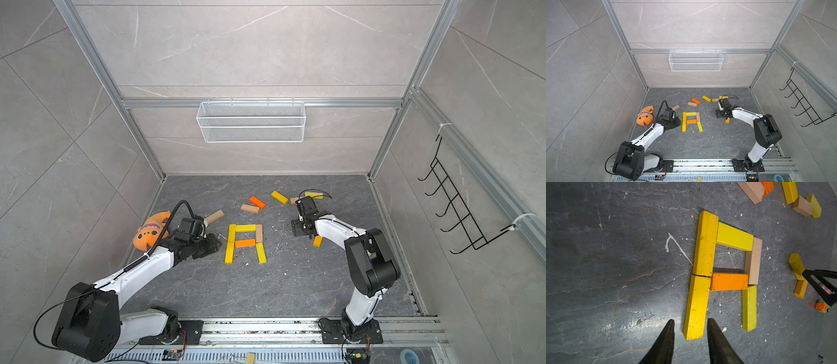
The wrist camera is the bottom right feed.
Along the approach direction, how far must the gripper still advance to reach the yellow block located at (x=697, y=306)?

0.052 metres.

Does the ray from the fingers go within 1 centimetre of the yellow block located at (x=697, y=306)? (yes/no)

No.

